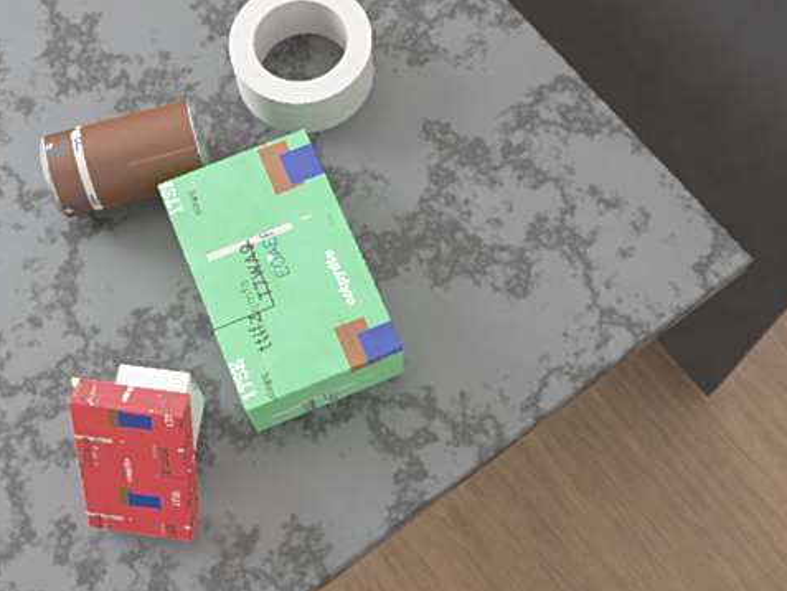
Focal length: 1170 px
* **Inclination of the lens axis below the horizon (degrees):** 69 degrees
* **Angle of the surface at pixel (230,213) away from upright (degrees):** 90 degrees
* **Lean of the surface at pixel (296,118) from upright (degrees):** 0 degrees
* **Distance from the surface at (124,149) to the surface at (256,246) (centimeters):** 13.0 centimetres
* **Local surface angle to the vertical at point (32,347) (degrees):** 90 degrees
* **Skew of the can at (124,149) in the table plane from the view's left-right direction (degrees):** 16 degrees
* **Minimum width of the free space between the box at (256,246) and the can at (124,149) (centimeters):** 0.6 centimetres
